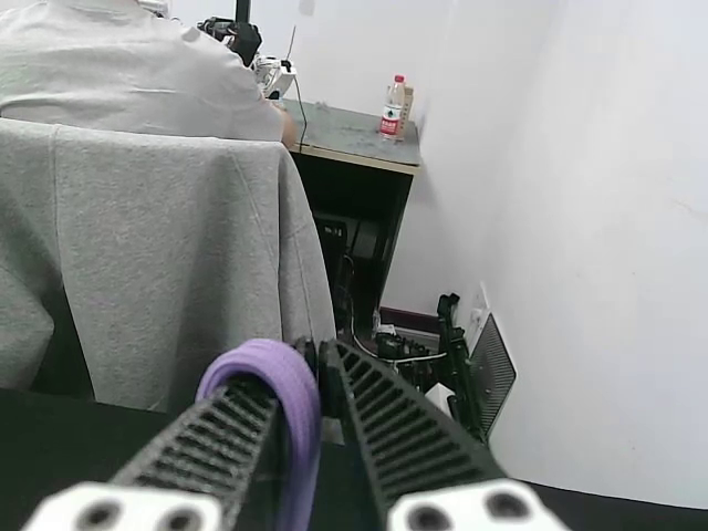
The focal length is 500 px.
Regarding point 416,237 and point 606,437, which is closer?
point 606,437

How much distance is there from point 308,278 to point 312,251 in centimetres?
4.0

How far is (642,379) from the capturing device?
2.369 ft

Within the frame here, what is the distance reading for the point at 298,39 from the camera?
176.6 centimetres

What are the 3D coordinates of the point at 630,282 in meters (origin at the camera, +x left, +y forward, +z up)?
(-0.422, 0.791, -0.027)

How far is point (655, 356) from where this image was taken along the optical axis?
27.69 inches

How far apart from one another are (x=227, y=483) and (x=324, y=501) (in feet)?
1.314

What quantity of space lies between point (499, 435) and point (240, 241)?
832mm

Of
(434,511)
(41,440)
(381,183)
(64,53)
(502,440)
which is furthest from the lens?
(381,183)

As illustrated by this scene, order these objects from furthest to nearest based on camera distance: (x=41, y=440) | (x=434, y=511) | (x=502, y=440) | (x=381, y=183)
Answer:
(x=381, y=183), (x=502, y=440), (x=41, y=440), (x=434, y=511)

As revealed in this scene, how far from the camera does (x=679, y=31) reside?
0.762 m

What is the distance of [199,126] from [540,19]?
3.444ft

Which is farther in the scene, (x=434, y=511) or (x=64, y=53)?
(x=64, y=53)

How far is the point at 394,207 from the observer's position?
1715mm

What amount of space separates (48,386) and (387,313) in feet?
4.363

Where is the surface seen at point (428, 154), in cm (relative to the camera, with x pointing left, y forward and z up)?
(-22.2, 167.6, 37.5)

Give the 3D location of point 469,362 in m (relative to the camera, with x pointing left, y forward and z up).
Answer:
(-0.317, 1.476, -0.286)

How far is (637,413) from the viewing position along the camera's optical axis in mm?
718

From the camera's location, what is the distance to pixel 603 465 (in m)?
0.777

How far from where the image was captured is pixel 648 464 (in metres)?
0.678

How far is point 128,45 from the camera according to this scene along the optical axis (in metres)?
0.657

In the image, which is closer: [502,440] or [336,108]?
[502,440]

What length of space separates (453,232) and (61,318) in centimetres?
129.7
